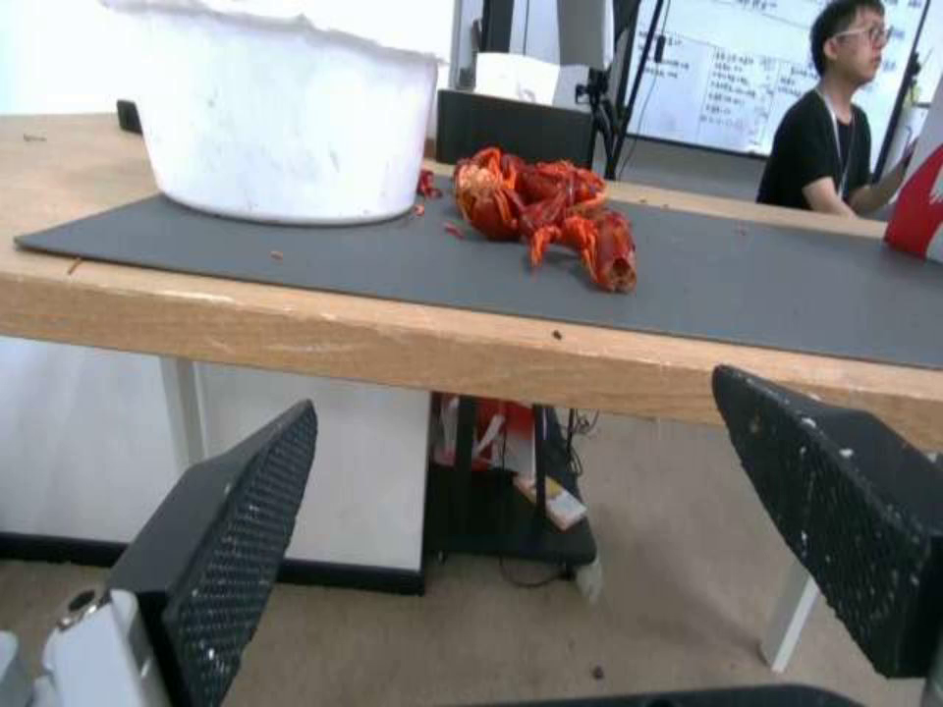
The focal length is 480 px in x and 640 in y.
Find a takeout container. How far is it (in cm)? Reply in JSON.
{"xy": [283, 109], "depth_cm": 27.0}
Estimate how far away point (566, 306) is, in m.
0.243
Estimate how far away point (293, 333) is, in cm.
20.3
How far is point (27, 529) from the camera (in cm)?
105.7
